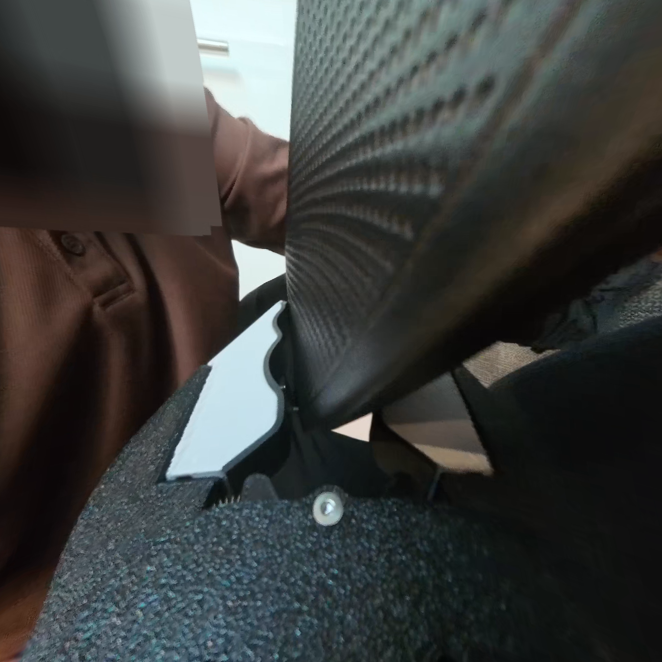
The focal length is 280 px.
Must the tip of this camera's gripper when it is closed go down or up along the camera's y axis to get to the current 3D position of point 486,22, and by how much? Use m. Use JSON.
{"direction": "up", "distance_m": 0.018}

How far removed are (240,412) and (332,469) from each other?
0.252 meters

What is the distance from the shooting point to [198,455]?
0.064 m

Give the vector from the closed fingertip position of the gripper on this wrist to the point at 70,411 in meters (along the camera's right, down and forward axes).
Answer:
(-0.191, 0.073, 0.051)

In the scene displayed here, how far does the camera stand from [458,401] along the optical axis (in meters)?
0.079

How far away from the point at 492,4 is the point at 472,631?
0.075m

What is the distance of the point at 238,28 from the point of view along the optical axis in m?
0.889

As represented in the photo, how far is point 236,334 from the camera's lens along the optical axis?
337mm

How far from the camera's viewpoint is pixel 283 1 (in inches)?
36.11

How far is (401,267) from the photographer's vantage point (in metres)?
0.042

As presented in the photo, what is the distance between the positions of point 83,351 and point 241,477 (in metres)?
0.221

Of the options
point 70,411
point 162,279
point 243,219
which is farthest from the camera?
point 243,219

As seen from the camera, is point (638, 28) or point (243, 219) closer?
point (638, 28)

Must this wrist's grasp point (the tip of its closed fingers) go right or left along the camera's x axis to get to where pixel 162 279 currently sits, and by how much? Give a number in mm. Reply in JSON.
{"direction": "left", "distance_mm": 153}

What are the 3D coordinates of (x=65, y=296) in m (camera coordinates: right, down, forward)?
(-0.193, -0.025, 0.202)

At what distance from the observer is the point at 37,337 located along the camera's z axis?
7.43 inches

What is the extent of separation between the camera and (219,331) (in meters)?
0.299

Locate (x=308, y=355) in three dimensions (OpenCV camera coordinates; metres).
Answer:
(-0.007, 0.008, 0.090)

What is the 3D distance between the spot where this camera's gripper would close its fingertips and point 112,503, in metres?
0.117

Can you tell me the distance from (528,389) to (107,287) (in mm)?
328

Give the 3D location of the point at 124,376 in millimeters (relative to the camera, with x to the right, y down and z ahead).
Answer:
(-169, 37, 228)

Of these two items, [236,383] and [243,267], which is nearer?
[236,383]

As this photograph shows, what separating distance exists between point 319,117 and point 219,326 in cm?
25.9

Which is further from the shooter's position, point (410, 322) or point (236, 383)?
point (236, 383)

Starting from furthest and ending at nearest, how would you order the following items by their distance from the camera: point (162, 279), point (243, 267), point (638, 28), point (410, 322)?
point (243, 267), point (162, 279), point (410, 322), point (638, 28)

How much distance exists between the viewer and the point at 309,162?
84 millimetres

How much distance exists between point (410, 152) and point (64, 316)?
25.9 cm
